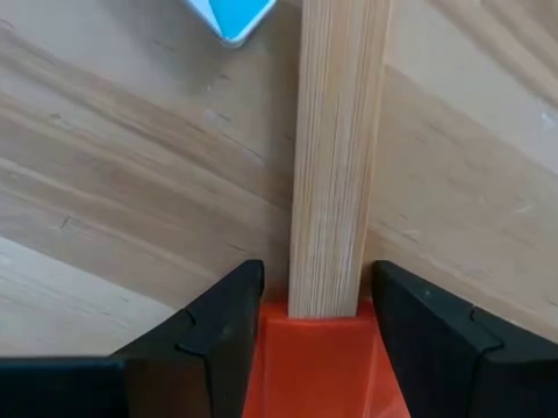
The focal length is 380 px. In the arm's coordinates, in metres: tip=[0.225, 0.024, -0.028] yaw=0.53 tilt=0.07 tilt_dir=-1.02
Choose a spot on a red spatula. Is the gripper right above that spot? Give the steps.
Red spatula: at (327, 347)
Going straight down, the gripper lands at: (319, 273)
Offset right in the image ~ 0.000 m
Offset up in the image ~ -0.009 m
Image right, in the arm's axes = (cos(yaw), sin(yaw)) = (cos(0.53), sin(0.53)) = (0.863, 0.506)
Image up, in the arm's axes = (-sin(yaw), cos(yaw)) = (-0.506, 0.863)
Move = offset right * image right + offset up * image up = 0.000 * (0.863, 0.506) + (-0.009) * (-0.506, 0.863) = (0.005, -0.008) m
Target = tip + move = (0.225, 0.024) + (0.005, -0.008) = (0.230, 0.016) m
Distance to move = sqrt(0.005**2 + (-0.008)**2) = 0.009 m
Lined up (within 0.02 m)? 0.009 < 0.02, so yes
